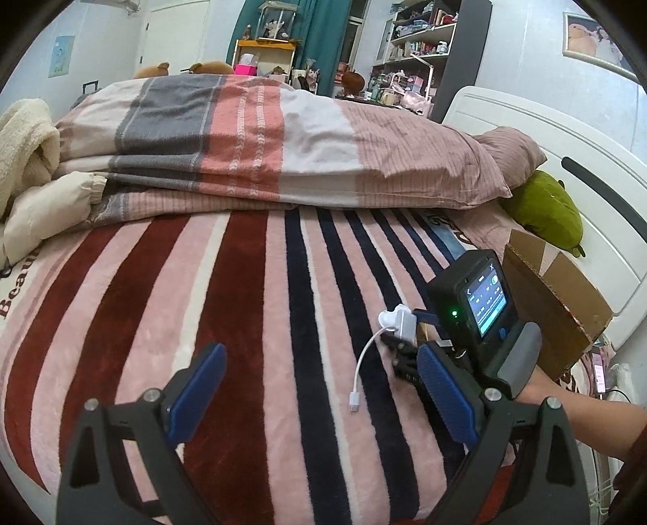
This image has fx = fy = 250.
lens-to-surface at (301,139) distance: 46 centimeters
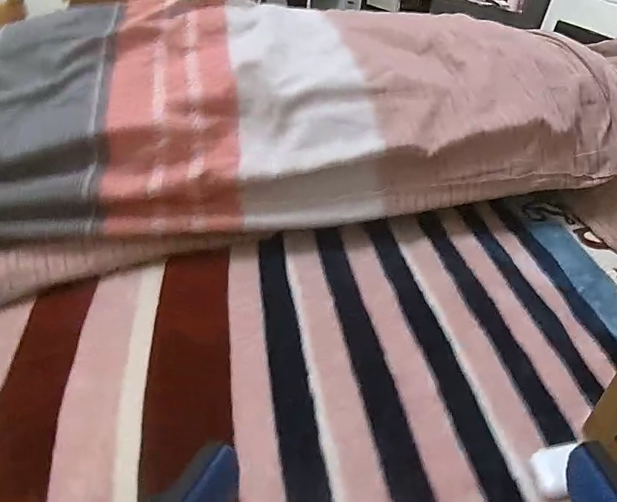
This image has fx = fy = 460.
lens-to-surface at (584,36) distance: 110 centimeters
